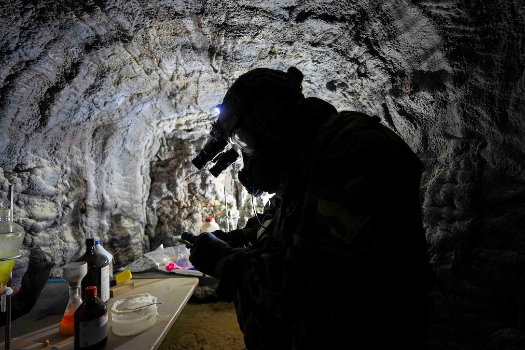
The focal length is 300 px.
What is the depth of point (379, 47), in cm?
121.0
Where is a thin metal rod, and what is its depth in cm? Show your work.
Position in the image: (7, 322)
Edges: (7, 295), (7, 349)
Size in pixels = 349 - 295 = 54 px
Physical size: about 15.7 cm
Distance = focal length * physical size / size in pixels = 300 * 15.7 / 54 = 87.2 cm
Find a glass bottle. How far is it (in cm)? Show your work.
Position in the image: (95, 271)
Edges: (89, 238), (102, 301)
Size in pixels = sqrt((102 - 89)^2 + (301 - 238)^2) = 64 px
Physical size: about 25.3 cm
Distance = focal length * physical size / size in pixels = 300 * 25.3 / 64 = 118.6 cm
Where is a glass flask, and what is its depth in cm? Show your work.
Position in the image: (70, 311)
Edges: (64, 336), (78, 284)
Size in pixels = sqrt((78 - 64)^2 + (336 - 284)^2) = 54 px
Physical size: about 18.2 cm
Distance = focal length * physical size / size in pixels = 300 * 18.2 / 54 = 101.1 cm
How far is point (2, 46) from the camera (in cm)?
108.9
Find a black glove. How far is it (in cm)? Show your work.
Position in the image: (206, 251)
Edges: (184, 232), (218, 261)
Size in pixels = sqrt((218 - 184)^2 + (261 - 232)^2) = 45 px
Physical size: about 13.3 cm
Distance = focal length * physical size / size in pixels = 300 * 13.3 / 45 = 88.7 cm
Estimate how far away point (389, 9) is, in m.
1.08
